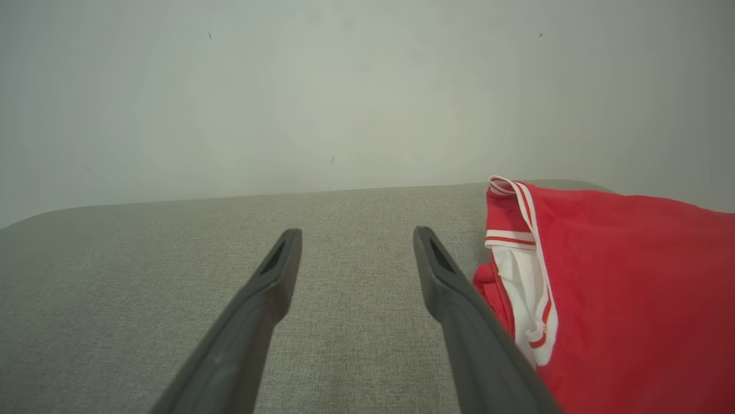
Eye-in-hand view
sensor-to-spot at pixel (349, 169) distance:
519 millimeters
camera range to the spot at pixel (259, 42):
433 millimeters
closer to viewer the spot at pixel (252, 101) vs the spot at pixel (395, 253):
the spot at pixel (395, 253)
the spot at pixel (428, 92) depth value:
466 millimeters
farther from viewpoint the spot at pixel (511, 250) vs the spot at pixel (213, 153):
the spot at pixel (213, 153)
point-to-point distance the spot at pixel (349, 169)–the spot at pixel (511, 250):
369 millimeters
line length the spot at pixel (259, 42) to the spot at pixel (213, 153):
205 millimeters
